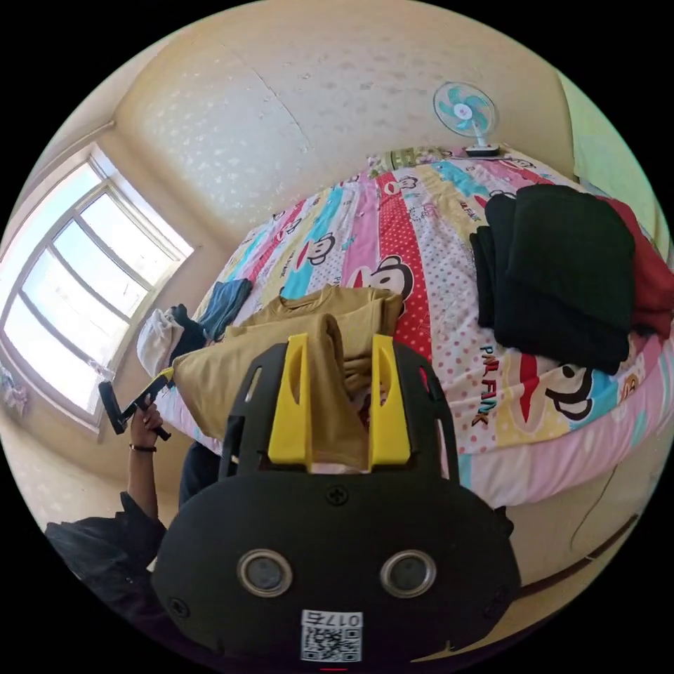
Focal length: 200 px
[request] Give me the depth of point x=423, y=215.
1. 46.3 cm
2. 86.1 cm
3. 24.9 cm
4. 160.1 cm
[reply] 1
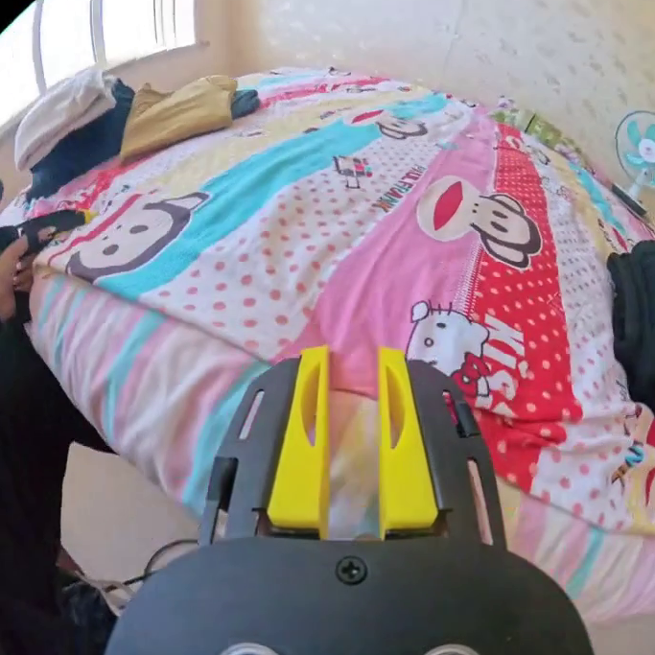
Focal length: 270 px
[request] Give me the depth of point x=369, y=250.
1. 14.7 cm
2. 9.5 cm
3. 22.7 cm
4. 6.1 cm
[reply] 3
